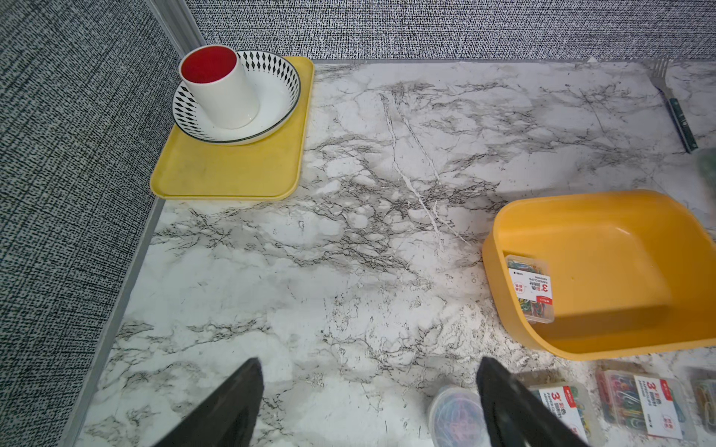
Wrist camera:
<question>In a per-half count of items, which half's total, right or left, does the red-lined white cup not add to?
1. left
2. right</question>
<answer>2. right</answer>
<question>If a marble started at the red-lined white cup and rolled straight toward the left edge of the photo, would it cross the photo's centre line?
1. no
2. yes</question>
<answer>1. no</answer>
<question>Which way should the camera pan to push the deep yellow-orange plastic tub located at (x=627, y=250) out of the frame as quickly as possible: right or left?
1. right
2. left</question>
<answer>2. left</answer>
